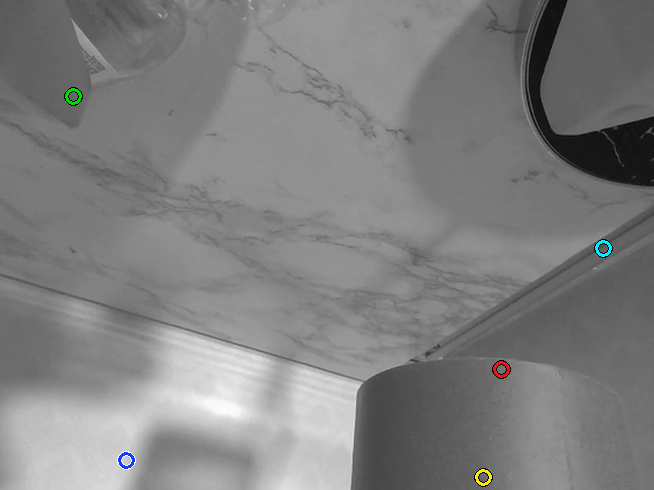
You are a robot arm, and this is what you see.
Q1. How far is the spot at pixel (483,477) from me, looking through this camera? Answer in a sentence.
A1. Looking through the camera, the spot at pixel (483,477) is about 4.3 inches away.

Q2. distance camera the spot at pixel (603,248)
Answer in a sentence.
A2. The spot at pixel (603,248) sits 11.5 inches from the camera.

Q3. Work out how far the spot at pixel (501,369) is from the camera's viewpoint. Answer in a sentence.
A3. Looking through the camera, the spot at pixel (501,369) is about 4.7 inches away.

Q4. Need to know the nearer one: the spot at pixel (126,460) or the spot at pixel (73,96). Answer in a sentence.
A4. In the comparison between the spot at pixel (126,460) and the spot at pixel (73,96), the closer to the camera is the spot at pixel (73,96).

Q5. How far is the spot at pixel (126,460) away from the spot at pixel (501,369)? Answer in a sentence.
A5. The segment joining the spot at pixel (126,460) and the spot at pixel (501,369) has a length of 15.6 inches.

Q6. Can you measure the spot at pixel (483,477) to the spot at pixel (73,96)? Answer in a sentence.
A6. Between the spot at pixel (483,477) and the spot at pixel (73,96), the distance is 4.9 inches.

